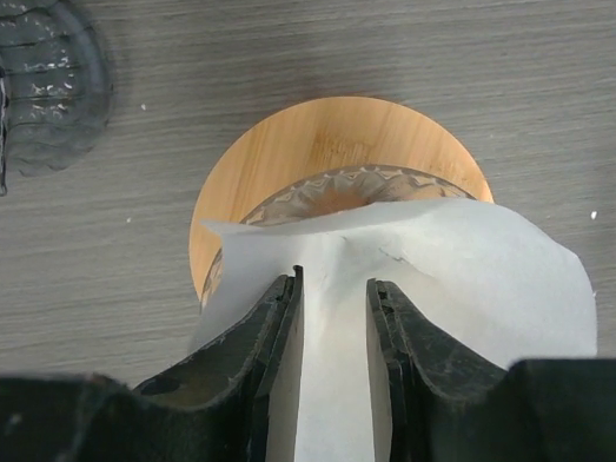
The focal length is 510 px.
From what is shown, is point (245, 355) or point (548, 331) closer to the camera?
point (245, 355)

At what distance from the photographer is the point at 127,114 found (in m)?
0.318

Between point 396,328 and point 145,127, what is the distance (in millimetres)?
263

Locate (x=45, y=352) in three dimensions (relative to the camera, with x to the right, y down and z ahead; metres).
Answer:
(-0.181, 0.084, 0.366)

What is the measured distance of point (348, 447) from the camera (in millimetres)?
136

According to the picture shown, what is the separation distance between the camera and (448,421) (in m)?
0.044

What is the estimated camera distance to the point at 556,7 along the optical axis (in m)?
0.300

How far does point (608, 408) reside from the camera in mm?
31

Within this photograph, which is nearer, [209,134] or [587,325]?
[587,325]

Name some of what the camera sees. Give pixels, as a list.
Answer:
- glass dripper (355, 187)
- white coffee filter (437, 284)

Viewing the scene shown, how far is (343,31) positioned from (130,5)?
0.407 feet

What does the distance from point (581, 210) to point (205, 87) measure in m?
0.265

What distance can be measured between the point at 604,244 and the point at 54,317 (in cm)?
38.8

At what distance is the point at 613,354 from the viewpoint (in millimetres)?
377

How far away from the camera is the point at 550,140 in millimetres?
326

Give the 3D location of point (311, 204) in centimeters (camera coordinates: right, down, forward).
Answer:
(0.1, -0.7, 13.7)

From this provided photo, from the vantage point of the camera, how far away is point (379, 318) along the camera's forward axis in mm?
107

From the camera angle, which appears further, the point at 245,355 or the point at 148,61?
the point at 148,61
